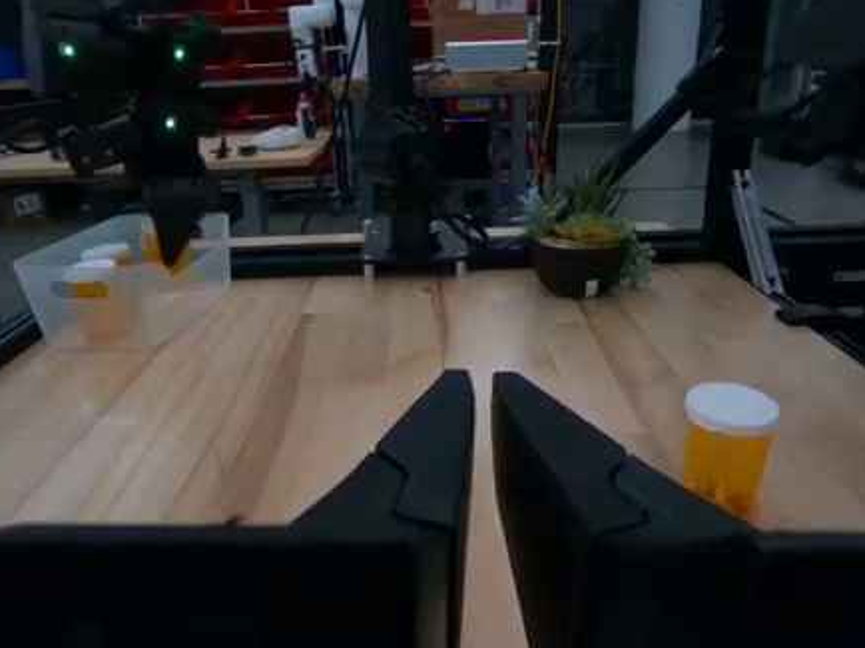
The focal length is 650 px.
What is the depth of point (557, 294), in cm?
67.0
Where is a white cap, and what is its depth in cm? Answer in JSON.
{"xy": [732, 409], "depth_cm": 33.7}
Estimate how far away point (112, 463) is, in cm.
42.2
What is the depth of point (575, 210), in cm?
67.5
